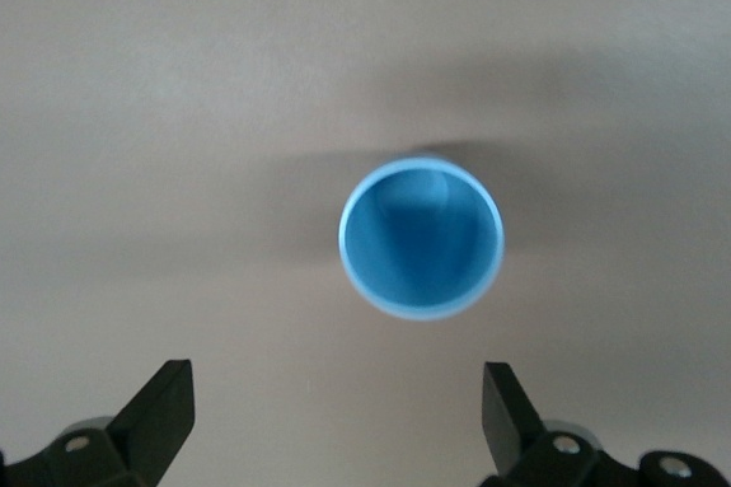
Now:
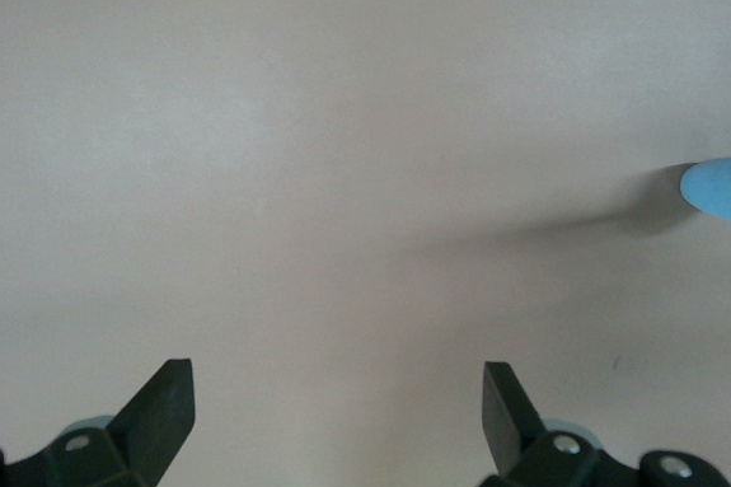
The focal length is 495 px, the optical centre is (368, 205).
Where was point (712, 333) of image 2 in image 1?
out of view
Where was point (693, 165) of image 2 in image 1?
out of view
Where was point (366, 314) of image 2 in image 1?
hidden
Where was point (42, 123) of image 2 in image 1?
[1, 124]
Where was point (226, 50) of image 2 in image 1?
[332, 17]
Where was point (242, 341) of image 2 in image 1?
[312, 484]
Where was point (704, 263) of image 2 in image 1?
out of view
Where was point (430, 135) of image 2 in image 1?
[677, 201]
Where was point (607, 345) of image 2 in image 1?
out of view
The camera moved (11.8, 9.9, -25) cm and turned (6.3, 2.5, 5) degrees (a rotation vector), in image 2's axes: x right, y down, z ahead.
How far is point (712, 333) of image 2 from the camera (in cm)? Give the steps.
Match in image 1: out of view, so can't triangulate
Depth by eye: about 62.5 cm
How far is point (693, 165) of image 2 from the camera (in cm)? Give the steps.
Match in image 1: out of view, so can't triangulate
Depth by eye: about 59.3 cm
